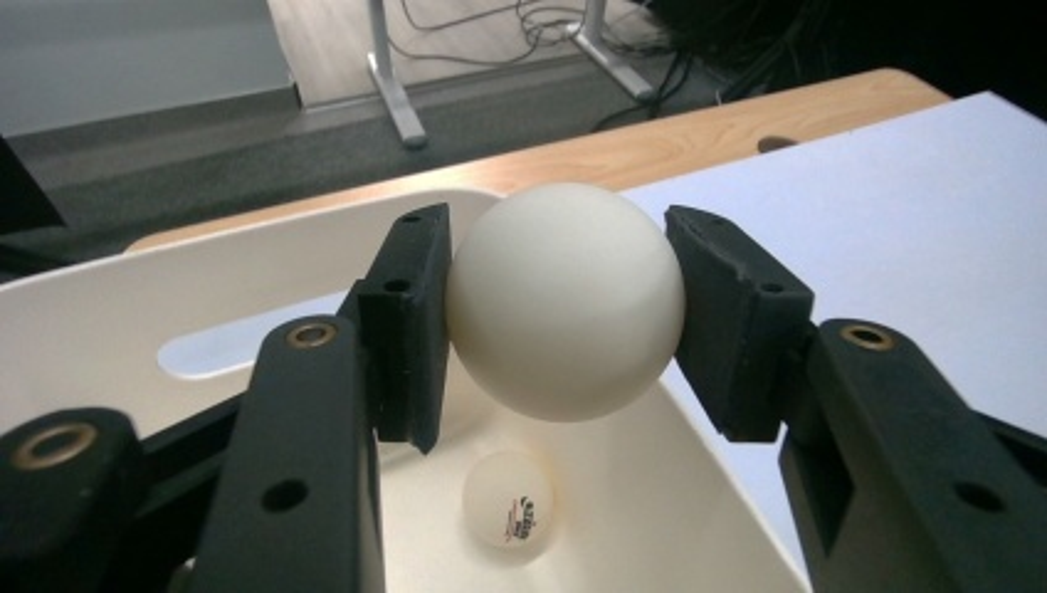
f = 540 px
Operator: What width must the gripper clear to close on the ball seen at 507,490? Reply in plain English.
Robot: That'd be about 3.9 cm.
Operator: Range to the ball seen at 507,490? Reply in plain English.
Robot: That's 23.2 cm.
